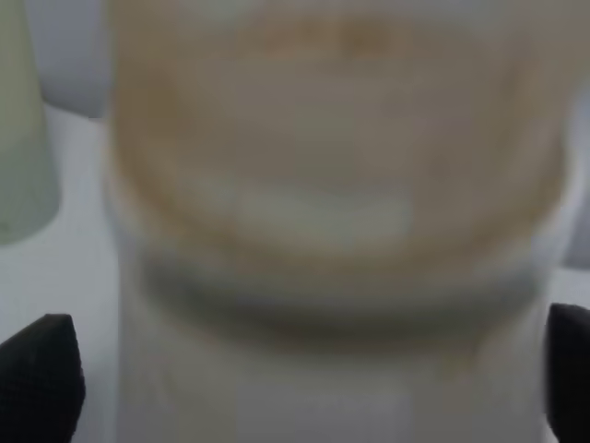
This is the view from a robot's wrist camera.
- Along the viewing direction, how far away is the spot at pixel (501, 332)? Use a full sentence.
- In camera coordinates, the spot at pixel (501, 332) has a depth of 21.1 centimetres.
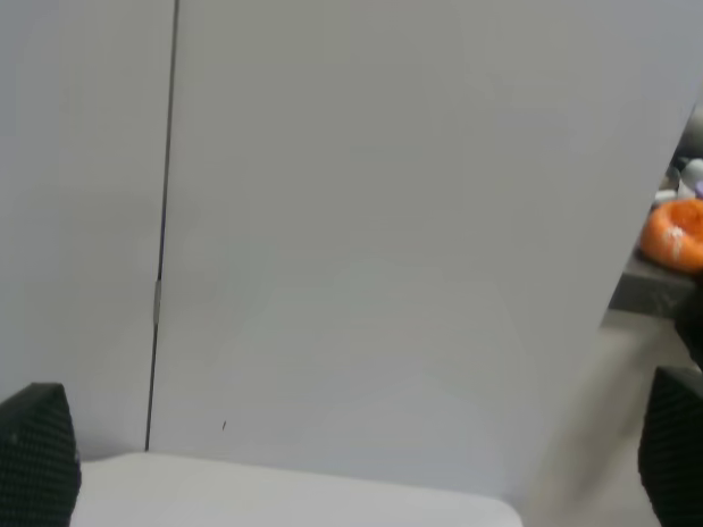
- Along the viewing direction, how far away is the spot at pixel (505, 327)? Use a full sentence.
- In camera coordinates, the spot at pixel (505, 327) has a depth of 59.7 centimetres.
